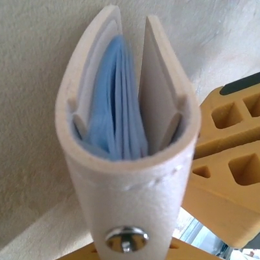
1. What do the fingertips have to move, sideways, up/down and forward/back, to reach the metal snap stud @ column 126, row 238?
Go 1 millimetre left, 39 millimetres up and 35 millimetres back.
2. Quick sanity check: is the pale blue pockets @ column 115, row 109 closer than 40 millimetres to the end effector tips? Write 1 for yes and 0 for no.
0
